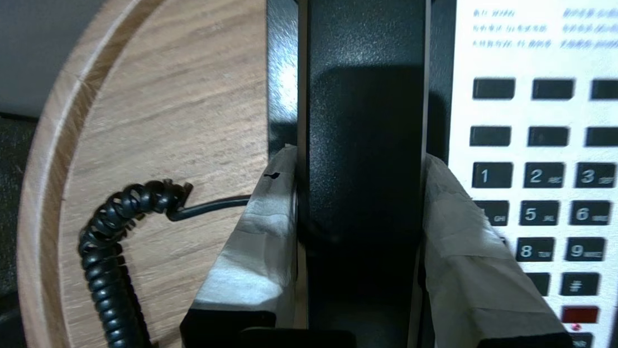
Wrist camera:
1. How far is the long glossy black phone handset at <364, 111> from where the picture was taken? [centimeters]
It's roughly 11.1 cm from the lens.
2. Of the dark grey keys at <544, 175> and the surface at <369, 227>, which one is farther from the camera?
The dark grey keys at <544, 175> is the more distant one.
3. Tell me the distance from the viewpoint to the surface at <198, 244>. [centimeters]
It's roughly 18.4 cm from the lens.
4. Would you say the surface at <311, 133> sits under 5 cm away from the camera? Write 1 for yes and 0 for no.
0
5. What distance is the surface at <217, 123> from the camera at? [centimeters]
It's roughly 18.2 cm from the lens.
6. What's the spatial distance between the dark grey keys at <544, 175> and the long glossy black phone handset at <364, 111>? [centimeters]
It's about 8.0 cm.
